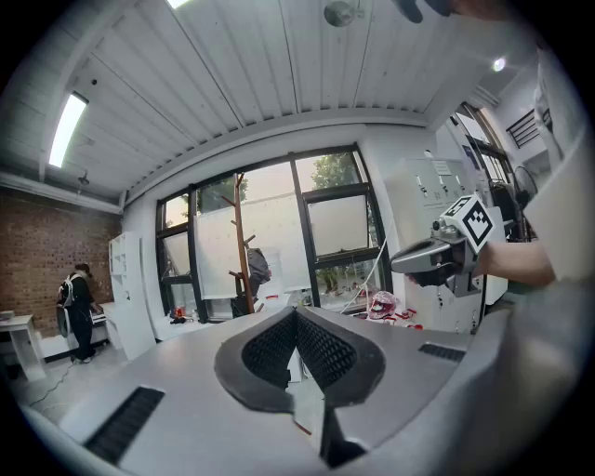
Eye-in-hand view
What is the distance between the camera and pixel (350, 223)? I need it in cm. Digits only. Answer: 172.1
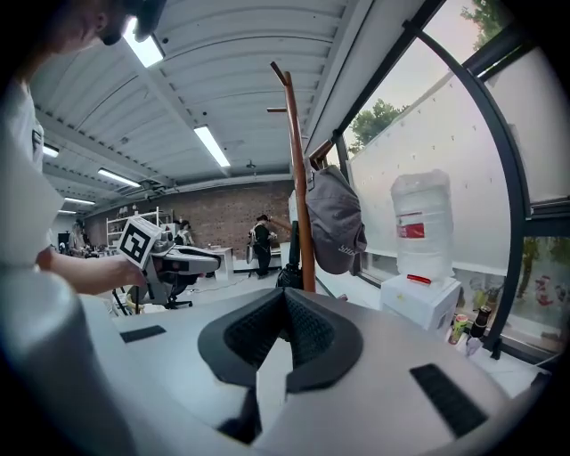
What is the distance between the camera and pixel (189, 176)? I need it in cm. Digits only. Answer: 325.5
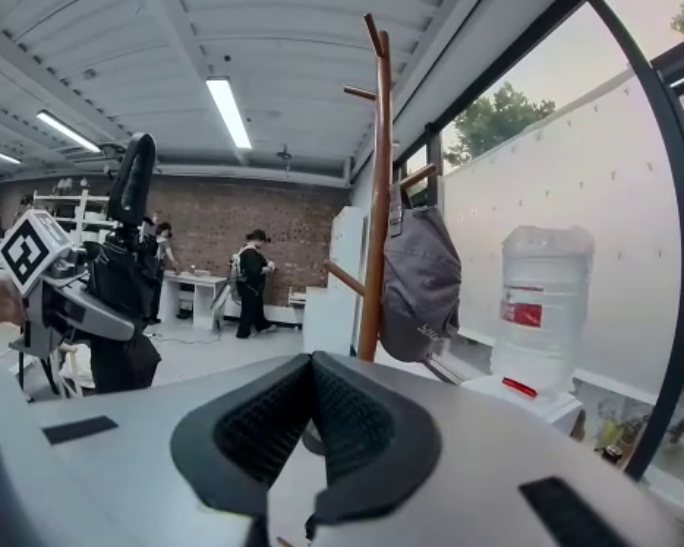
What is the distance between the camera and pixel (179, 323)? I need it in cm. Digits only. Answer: 281.1
